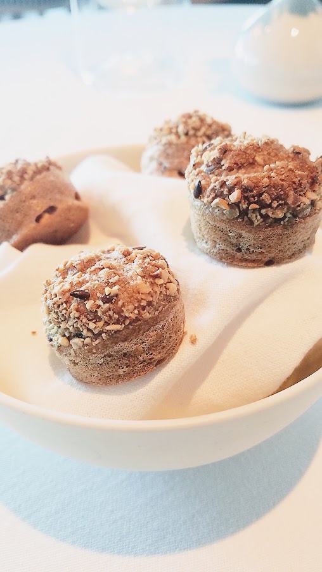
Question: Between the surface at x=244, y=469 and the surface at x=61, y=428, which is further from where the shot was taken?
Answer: The surface at x=244, y=469 is further.

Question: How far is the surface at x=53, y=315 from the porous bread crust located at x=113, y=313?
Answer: They're about 1.0 inches apart.

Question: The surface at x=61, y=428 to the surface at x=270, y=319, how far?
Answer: Roughly 3.6 inches.

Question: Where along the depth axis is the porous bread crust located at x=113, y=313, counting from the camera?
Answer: I'd say 9.9 inches.

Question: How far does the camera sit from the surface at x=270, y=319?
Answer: Roughly 10.7 inches.

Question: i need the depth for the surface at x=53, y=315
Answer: 10.3 inches, roughly.

